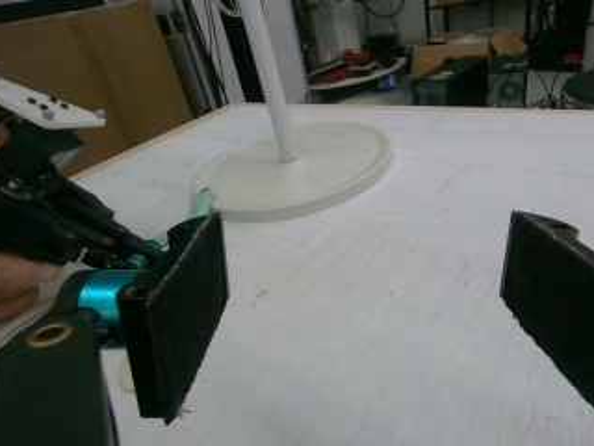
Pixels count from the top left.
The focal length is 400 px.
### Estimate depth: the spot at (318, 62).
3.202 meters

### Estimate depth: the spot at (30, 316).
0.306 meters

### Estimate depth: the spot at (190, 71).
2.260 meters

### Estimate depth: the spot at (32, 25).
1.682 meters

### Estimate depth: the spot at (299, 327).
0.233 meters

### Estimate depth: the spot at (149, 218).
0.408 meters

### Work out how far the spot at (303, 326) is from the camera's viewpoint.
0.234 meters

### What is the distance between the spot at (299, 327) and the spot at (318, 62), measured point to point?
3.263 meters

